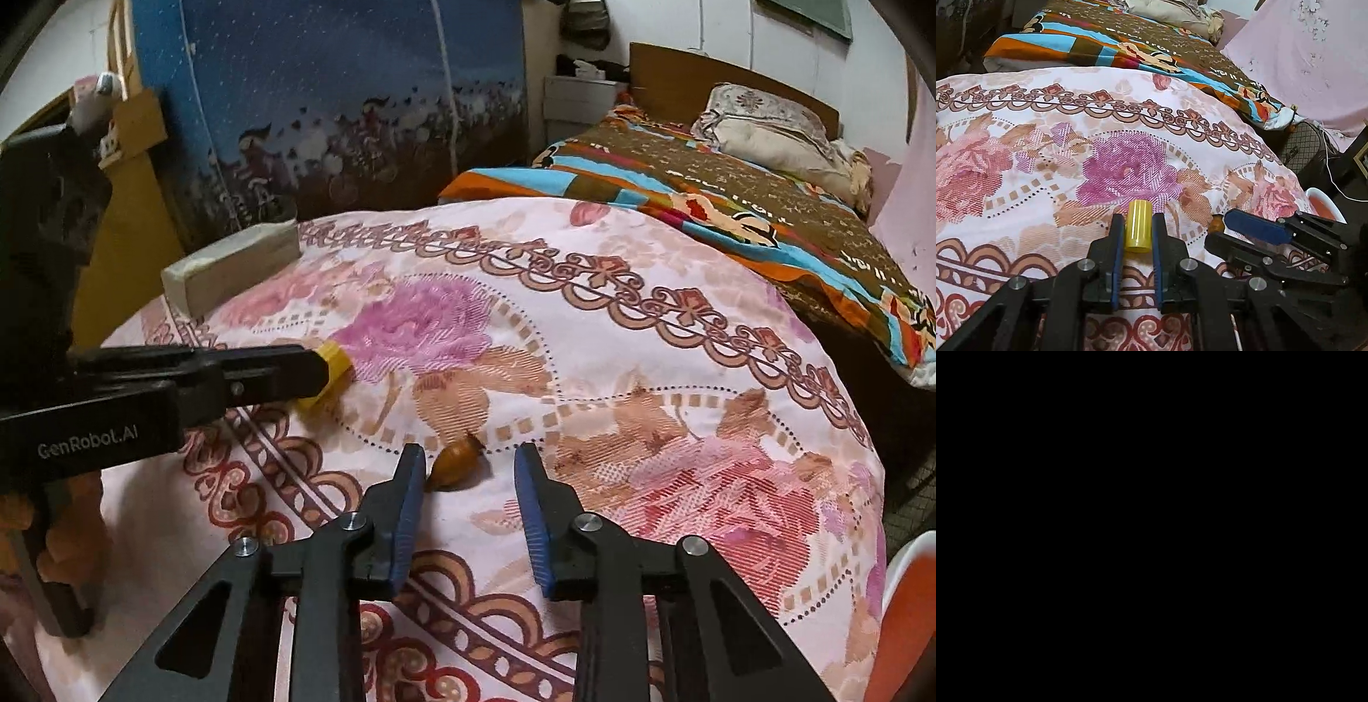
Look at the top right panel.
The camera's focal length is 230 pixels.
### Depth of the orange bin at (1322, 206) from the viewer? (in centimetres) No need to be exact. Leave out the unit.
42

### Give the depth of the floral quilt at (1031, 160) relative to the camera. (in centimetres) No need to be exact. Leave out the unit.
14

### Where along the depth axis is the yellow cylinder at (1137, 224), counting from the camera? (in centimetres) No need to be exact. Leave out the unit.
12

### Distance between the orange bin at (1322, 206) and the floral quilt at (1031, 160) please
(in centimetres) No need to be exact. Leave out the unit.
58

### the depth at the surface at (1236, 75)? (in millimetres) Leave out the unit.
1146

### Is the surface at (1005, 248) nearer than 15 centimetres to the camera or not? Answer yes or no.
yes

